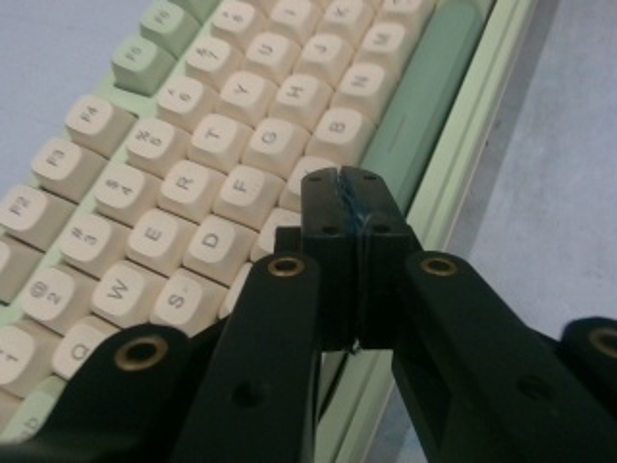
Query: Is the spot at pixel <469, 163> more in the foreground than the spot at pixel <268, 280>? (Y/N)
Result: N.
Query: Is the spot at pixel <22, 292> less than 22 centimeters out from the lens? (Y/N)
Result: Y.
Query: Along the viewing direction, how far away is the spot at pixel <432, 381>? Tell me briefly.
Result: Roughly 7.4 centimeters.
